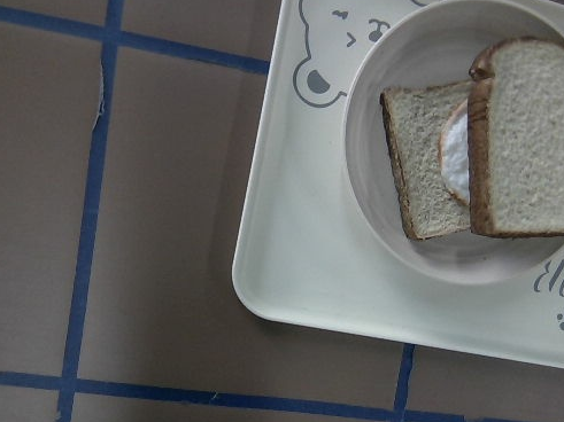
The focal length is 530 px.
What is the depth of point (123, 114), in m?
0.355
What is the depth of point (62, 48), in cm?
34.6
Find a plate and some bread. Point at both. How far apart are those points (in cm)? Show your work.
Plate: at (432, 48), depth ≈ 37.5 cm
Bread: at (533, 119), depth ≈ 34.6 cm
Difference in the image plane ≈ 8.2 cm
Depth difference = 37.5 - 34.6 = 2.9 cm
Straight-line distance = sqrt(difference in the image plane^2 + depth difference^2) = sqrt(8.2^2 + 2.9^2) = 8.7 cm
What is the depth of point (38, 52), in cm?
34.4
